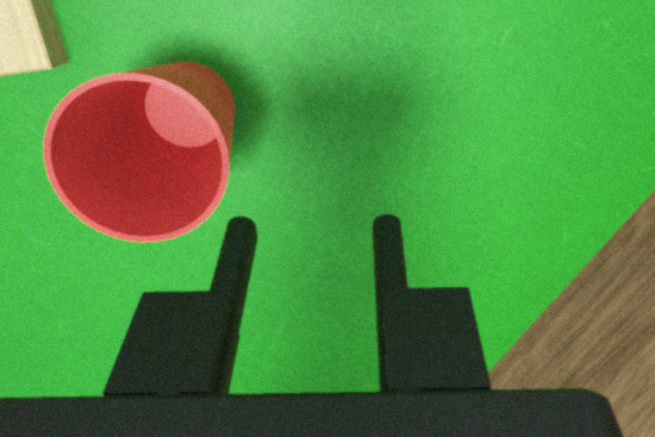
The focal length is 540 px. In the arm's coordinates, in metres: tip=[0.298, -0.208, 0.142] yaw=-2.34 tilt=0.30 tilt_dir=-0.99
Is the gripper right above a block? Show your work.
Block: at (17, 14)
Going straight down, the gripper lands at: (316, 65)
Gap right in the image ≈ -0.159 m
Gap up in the image ≈ 0.035 m
Image right, in the arm's axes = (cos(yaw), sin(yaw)) = (cos(-2.34), sin(-2.34)) = (-0.696, -0.718)
Image up, in the arm's axes = (-sin(yaw), cos(yaw)) = (0.718, -0.696)
Move = gap right * image right + gap up * image up = -0.159 * (-0.696, -0.718) + 0.035 * (0.718, -0.696) = (0.136, 0.090) m
Target = tip + move = (0.298, -0.208) + (0.136, 0.090) = (0.434, -0.118) m
Distance to move = sqrt(0.136^2 + 0.090^2) = 0.163 m
Lined up (within 0.02 m)? 0.163 >= 0.02, so no
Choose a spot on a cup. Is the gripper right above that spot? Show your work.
Cup: at (143, 150)
Going straight down, the gripper lands at: (316, 65)
Gap right in the image ≈ -0.103 m
Gap up in the image ≈ -0.044 m
Image right, in the arm's axes = (cos(yaw), sin(yaw)) = (cos(-2.34), sin(-2.34)) = (-0.696, -0.718)
Image up, in the arm's axes = (-sin(yaw), cos(yaw)) = (0.718, -0.696)
Move = gap right * image right + gap up * image up = -0.103 * (-0.696, -0.718) + (-0.044) * (0.718, -0.696) = (0.040, 0.105) m
Target = tip + move = (0.298, -0.208) + (0.040, 0.105) = (0.338, -0.103) m
Distance to move = sqrt(0.040^2 + 0.105^2) = 0.112 m
Lined up (within 0.02 m)? 0.112 >= 0.02, so no
